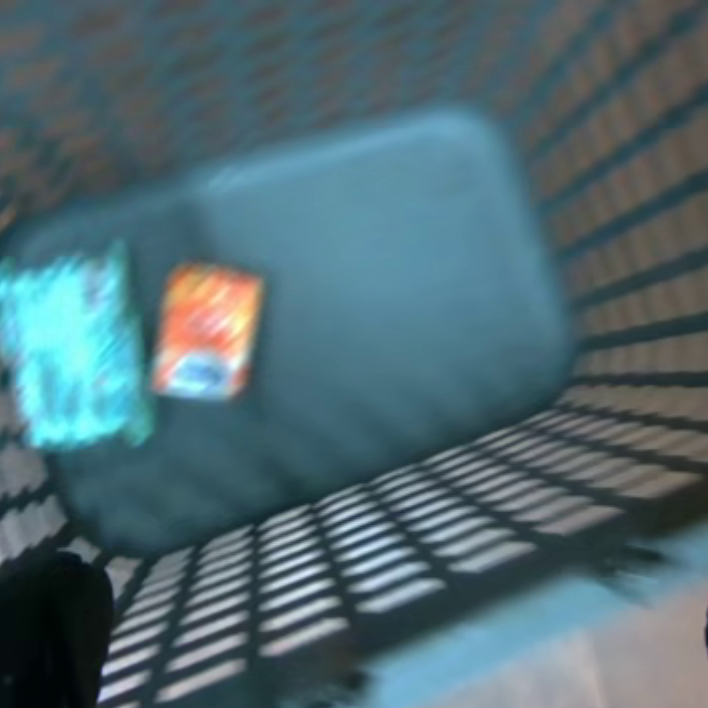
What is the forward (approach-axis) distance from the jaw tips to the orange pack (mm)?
312 millimetres
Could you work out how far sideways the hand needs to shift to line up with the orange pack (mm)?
120 millimetres left
